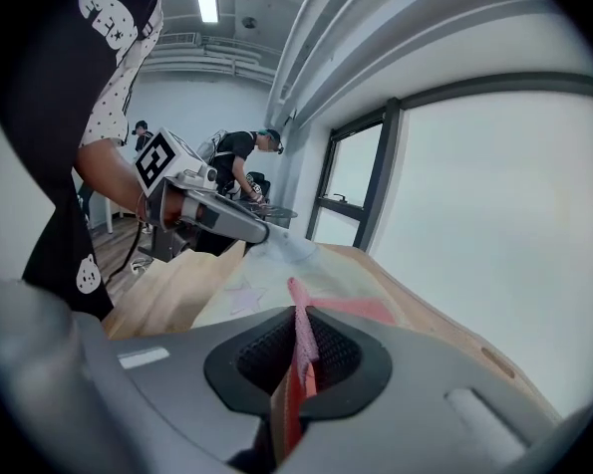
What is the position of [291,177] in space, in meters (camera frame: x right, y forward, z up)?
(-0.071, 1.982, 0.817)

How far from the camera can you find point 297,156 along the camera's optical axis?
183.3 cm

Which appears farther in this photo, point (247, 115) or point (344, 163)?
point (247, 115)

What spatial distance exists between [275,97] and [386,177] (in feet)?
4.94

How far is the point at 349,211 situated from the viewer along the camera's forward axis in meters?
1.22

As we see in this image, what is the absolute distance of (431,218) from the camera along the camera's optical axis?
629mm

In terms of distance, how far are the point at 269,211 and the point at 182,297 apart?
46.65 inches

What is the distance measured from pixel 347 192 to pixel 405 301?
3.899 ft

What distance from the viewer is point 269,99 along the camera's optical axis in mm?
1359

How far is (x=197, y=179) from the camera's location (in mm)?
154

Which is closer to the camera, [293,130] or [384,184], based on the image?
[384,184]

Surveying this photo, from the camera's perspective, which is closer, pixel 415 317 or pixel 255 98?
pixel 415 317

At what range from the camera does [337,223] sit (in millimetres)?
1421

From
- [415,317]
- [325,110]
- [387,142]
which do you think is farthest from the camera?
[325,110]

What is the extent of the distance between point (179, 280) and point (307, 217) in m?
1.66

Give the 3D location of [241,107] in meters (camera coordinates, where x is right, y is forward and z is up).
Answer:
(-0.911, 1.914, 2.122)

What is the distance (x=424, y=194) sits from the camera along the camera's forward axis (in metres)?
0.67

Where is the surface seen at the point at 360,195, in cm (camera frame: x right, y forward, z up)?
(52.8, 116.1, 34.2)

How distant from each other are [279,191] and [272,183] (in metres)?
0.27

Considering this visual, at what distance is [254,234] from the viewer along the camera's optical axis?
0.17 meters

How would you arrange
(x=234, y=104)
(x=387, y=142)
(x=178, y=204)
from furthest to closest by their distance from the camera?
(x=234, y=104), (x=387, y=142), (x=178, y=204)

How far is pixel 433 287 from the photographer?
58.5cm

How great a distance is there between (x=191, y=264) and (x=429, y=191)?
106.8cm
